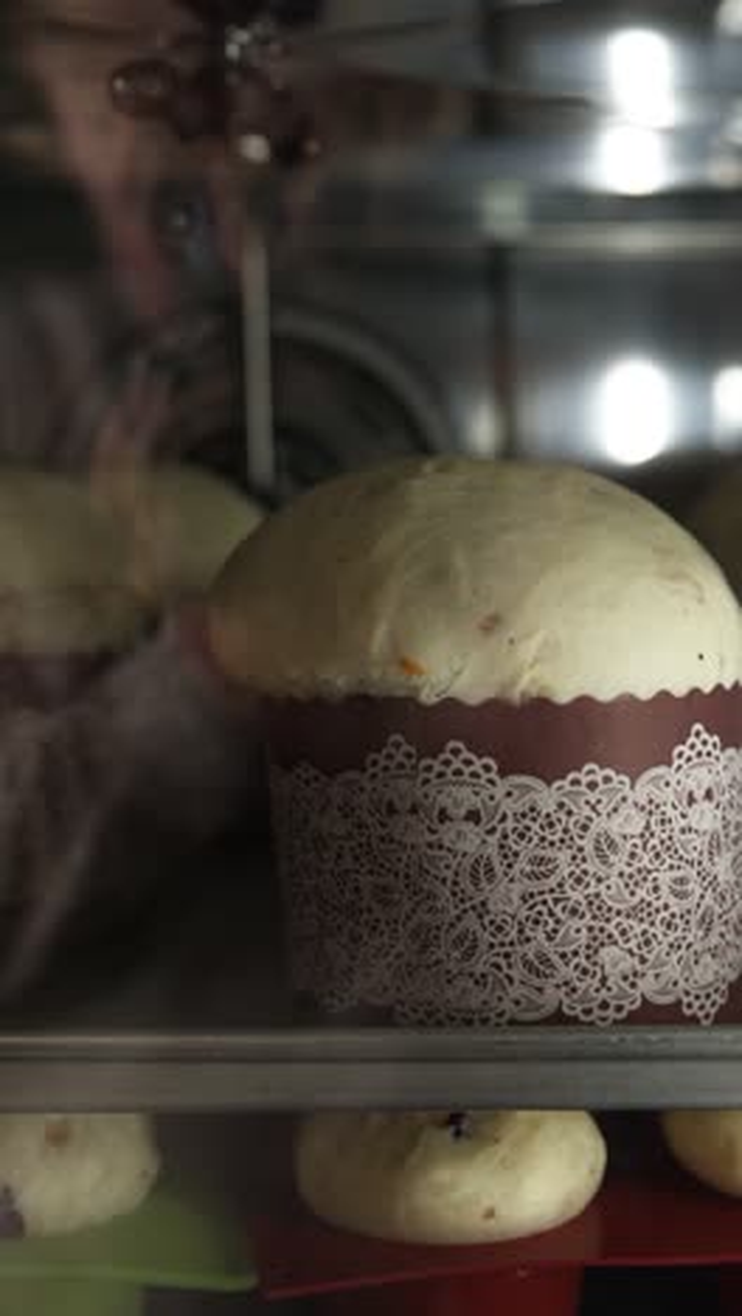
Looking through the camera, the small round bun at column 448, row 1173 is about 640 millimetres away.
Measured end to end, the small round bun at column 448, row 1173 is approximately 75 millimetres.
